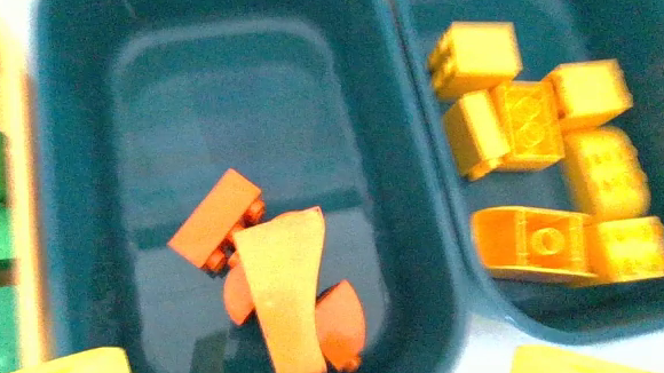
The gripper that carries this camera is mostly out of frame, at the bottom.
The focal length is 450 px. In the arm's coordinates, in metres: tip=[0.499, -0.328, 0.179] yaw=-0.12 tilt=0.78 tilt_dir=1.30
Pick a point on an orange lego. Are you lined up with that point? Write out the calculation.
Orange lego: at (234, 205)
Where the gripper would land if it went straight down: (284, 361)
Gap right in the image ≈ -0.023 m
Gap up in the image ≈ 0.072 m
Image right, in the arm's axes = (cos(yaw), sin(yaw)) = (cos(-0.12), sin(-0.12)) = (0.993, -0.120)
Image up, in the arm's axes = (-sin(yaw), cos(yaw)) = (0.120, 0.993)
Move = gap right × image right + gap up × image up = -0.023 × (0.993, -0.120) + 0.072 × (0.120, 0.993) = (-0.014, 0.074) m
Target = tip + move = (0.499, -0.328) + (-0.014, 0.074) = (0.485, -0.254) m
Distance to move = √((-0.014)² + 0.074²) = 0.075 m
Lined up (within 0.02 m)? 0.075 ≥ 0.02, so no
